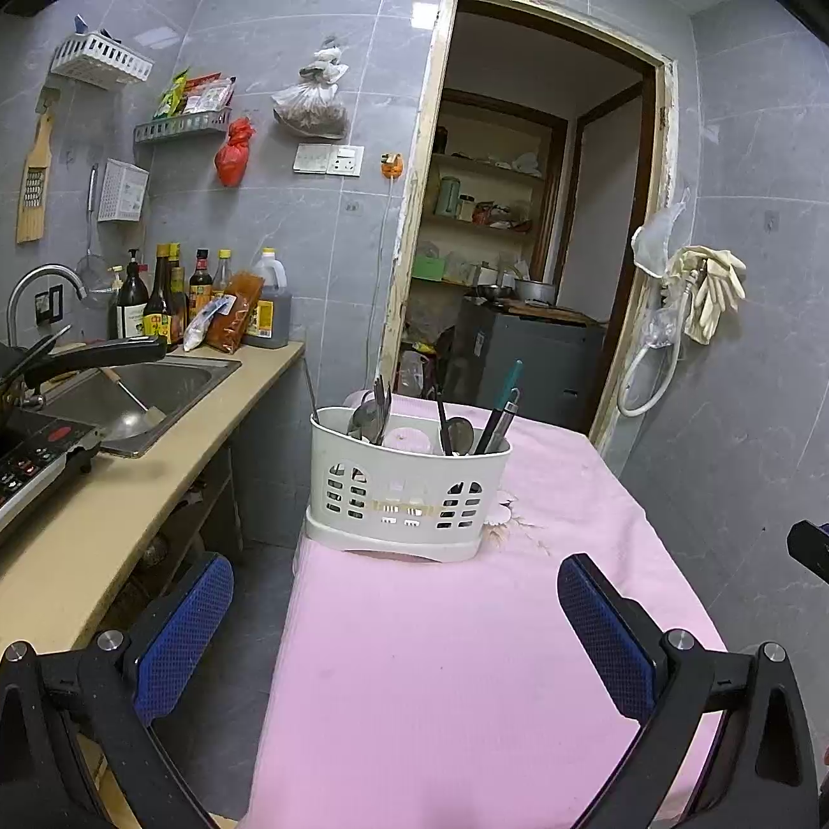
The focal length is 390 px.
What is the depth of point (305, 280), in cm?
93.0
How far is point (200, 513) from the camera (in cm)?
88.3
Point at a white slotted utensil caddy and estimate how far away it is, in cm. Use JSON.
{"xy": [382, 499], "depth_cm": 35.1}
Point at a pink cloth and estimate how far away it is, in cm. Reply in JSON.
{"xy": [435, 695], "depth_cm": 25.5}
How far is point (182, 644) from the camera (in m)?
0.076
